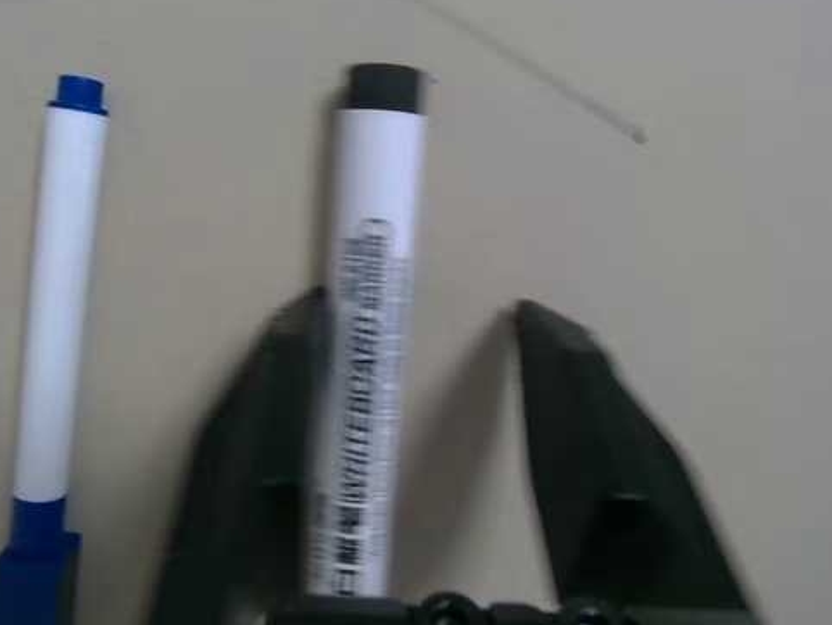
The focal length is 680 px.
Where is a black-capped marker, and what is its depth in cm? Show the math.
Position in the image: (368, 334)
Opposite edges: (331, 327), (402, 333)
Apparent size = sqrt((402 - 331)**2 + (333 - 327)**2) = 71 px
True size ~ 1.2 cm
Depth = focal length * true size / apparent size = 680 * 1.2 / 71 = 11.5 cm
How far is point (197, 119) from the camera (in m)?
0.120
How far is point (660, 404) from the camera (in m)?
0.138
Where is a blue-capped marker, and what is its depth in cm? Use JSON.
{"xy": [50, 385], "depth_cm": 12.1}
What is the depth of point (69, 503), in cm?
12.7
